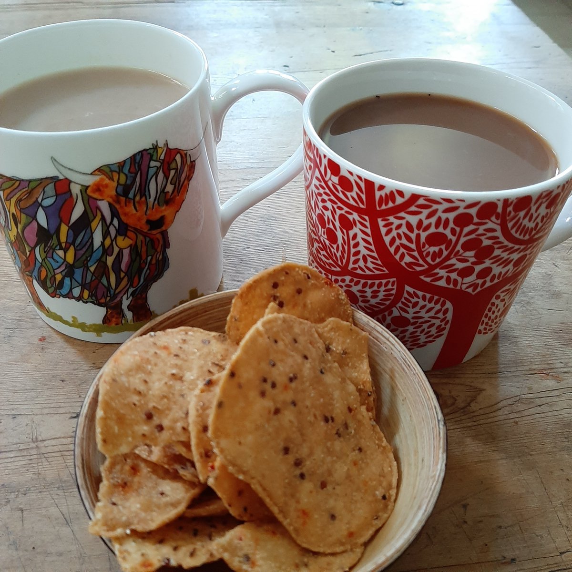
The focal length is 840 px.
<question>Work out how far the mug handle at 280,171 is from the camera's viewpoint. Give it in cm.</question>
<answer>31.8cm</answer>
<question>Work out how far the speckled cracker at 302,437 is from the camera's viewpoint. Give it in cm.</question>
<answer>24.3cm</answer>
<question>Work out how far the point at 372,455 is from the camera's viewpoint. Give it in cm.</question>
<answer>25.5cm</answer>
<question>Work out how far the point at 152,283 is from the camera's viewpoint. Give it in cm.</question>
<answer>29.3cm</answer>
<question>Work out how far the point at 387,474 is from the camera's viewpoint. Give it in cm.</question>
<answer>25.5cm</answer>
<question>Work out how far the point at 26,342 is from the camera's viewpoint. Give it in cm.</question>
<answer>31.5cm</answer>
